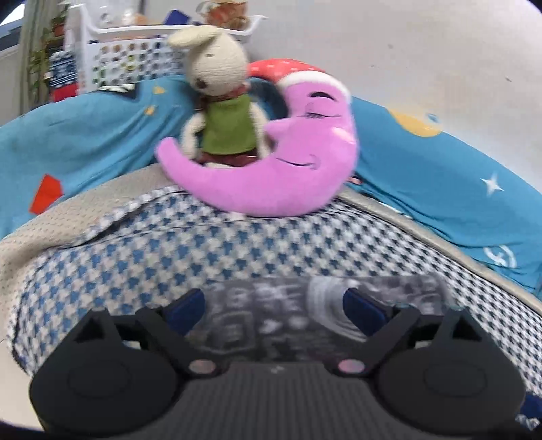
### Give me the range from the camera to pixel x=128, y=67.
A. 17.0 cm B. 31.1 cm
B. 31.1 cm

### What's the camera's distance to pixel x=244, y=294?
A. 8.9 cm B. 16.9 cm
B. 16.9 cm

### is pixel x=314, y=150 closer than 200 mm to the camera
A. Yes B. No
B. No

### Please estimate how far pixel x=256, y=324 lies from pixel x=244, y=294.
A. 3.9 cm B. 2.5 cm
B. 2.5 cm

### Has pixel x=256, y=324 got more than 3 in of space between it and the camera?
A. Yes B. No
A. Yes

